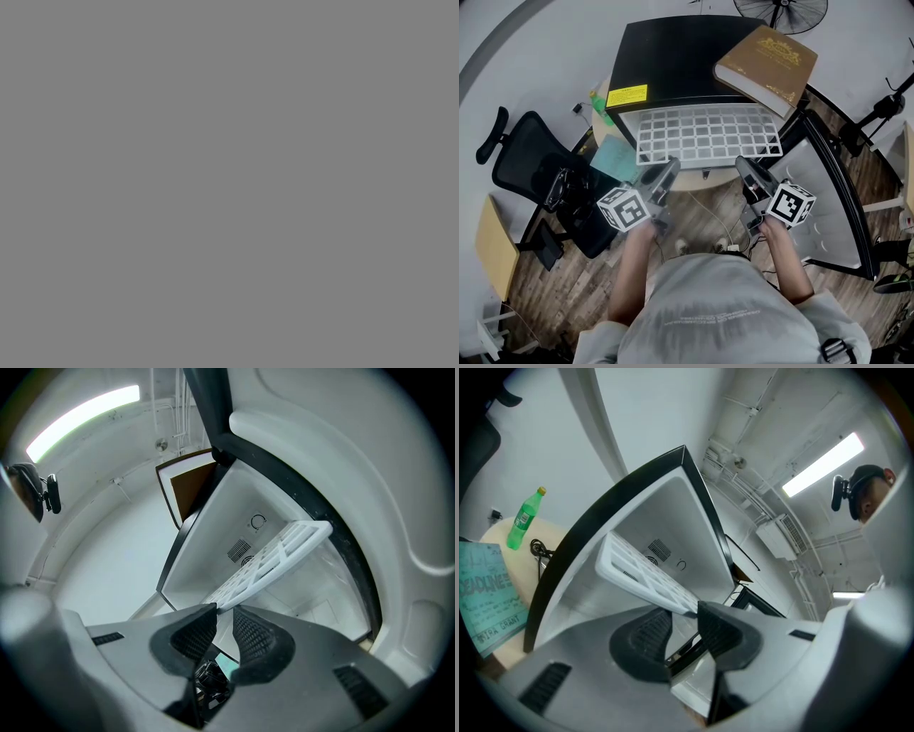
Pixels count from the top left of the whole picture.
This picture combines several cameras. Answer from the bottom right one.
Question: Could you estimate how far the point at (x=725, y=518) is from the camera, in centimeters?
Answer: 219.0

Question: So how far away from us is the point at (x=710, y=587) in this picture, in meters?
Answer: 0.376

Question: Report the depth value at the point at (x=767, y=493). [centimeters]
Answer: 166.7

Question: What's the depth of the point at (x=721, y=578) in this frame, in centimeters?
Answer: 33.5

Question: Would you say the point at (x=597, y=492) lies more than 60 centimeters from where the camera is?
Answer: yes

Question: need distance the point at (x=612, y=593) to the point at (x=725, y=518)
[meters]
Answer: 2.326

